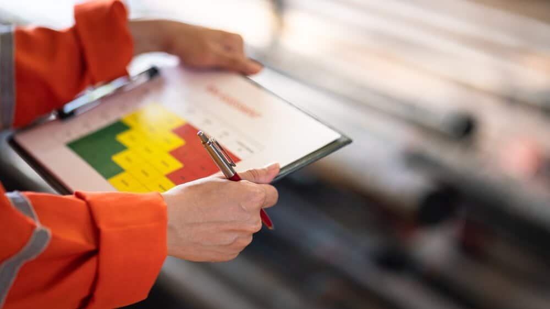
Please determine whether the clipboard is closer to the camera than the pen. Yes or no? no
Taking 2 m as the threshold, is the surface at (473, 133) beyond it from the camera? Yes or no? no
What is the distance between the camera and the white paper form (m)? approximately 0.933 m
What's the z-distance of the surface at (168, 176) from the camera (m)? approximately 0.871 m
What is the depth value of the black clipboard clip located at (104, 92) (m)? approximately 1.007 m
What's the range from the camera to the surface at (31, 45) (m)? approximately 0.965 m
